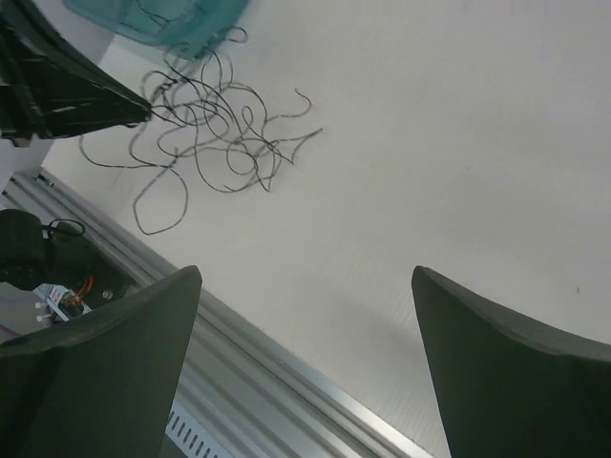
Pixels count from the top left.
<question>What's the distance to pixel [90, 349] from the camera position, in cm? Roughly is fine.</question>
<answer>about 7 centimetres</answer>
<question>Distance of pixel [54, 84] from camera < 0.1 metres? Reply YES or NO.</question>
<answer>NO</answer>
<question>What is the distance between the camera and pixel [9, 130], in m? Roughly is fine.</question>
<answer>about 0.27 metres</answer>
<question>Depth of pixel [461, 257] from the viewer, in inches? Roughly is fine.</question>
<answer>about 14 inches</answer>
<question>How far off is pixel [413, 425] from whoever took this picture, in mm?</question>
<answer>about 345 millimetres</answer>
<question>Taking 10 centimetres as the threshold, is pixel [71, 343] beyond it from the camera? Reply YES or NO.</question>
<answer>NO</answer>
